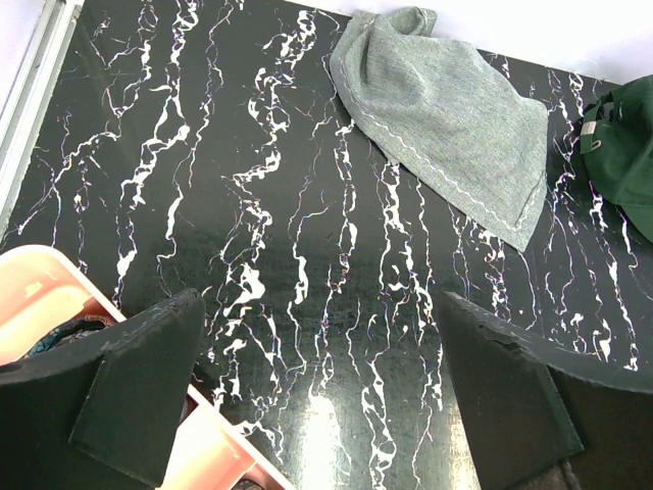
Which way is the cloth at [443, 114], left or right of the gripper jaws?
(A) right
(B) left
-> A
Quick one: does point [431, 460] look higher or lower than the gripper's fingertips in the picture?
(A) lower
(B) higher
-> A
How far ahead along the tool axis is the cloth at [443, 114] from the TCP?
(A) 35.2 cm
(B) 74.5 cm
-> A
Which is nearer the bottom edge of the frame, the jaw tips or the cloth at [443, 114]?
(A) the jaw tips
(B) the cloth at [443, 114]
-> A
